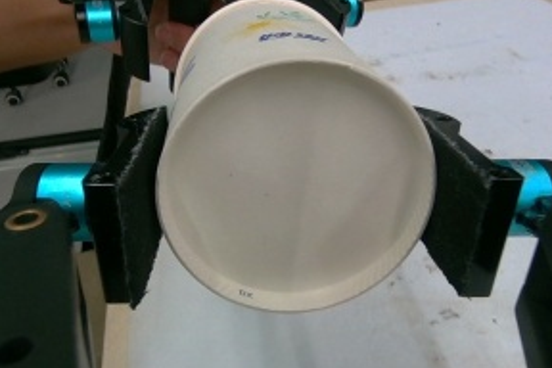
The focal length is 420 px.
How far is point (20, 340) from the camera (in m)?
0.047
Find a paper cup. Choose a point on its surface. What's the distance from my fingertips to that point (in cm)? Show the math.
Where the fingertips would meet: pixel (283, 184), depth ~ 11.2 cm
Paper cup: pixel (298, 165), depth ~ 8.0 cm
Forward = object depth - fingertip depth = 8.0 - 11.2 = -3.2 cm
Right of the fingertips ~ 0.0 cm
Down from the fingertips ~ -0.6 cm
Distance = sqrt(forward**2 + right**2 + down**2) = sqrt((-3.2)**2 + 0.0**2 + (-0.6)**2) = 3.3 cm
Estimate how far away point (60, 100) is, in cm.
165.0
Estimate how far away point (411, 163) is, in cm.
8.0
